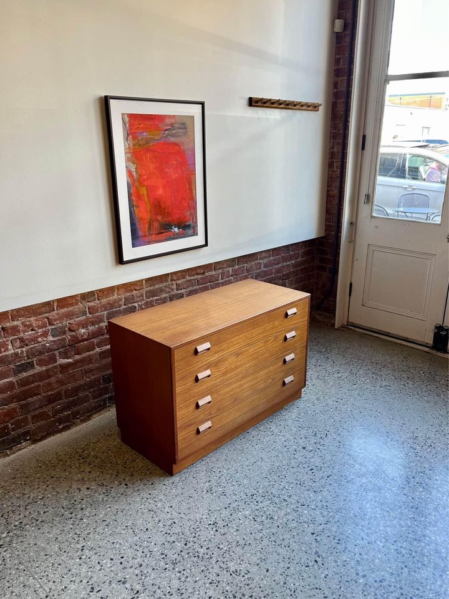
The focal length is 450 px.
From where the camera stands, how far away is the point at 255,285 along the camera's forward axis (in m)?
2.95

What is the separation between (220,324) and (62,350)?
36.4 inches

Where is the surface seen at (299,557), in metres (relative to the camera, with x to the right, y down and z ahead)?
(0.31, 1.06, 1.84)

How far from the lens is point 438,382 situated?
3172 mm

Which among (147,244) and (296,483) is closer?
(296,483)

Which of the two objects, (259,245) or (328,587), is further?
(259,245)

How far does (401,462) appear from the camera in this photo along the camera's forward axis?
2389mm

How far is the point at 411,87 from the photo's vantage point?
3318 mm

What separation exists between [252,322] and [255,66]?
178cm

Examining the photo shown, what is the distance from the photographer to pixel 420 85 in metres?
3.28

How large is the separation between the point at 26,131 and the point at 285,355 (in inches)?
72.1

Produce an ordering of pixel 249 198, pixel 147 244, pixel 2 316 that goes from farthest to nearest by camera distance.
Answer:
1. pixel 249 198
2. pixel 147 244
3. pixel 2 316

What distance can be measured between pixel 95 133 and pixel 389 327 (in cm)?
283

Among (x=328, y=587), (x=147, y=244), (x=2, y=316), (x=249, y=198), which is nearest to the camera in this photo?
(x=328, y=587)

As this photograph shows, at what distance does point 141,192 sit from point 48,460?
1.54 meters

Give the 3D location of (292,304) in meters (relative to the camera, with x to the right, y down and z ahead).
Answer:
(0.40, 0.03, 2.66)

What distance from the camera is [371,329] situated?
3996mm

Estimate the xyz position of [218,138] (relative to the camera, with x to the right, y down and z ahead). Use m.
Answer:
(-0.04, -1.04, 2.89)

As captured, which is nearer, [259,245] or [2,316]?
[2,316]

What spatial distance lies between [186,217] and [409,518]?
6.61ft

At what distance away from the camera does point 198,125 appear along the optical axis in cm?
273

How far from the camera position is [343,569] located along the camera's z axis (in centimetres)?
179

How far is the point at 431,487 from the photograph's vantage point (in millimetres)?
2211
